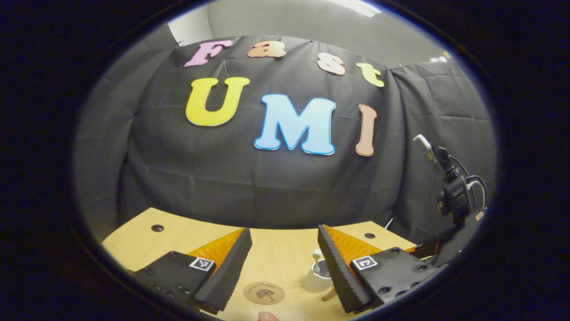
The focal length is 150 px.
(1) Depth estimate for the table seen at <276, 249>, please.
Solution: Looks like 41.9 cm.
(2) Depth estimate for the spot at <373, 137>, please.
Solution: Looks like 74.7 cm.
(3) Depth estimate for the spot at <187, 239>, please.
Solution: Looks like 34.7 cm.
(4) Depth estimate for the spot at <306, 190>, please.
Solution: Looks like 68.5 cm.
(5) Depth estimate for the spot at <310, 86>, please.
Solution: Looks like 71.2 cm.
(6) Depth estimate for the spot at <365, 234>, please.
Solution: Looks like 51.8 cm.
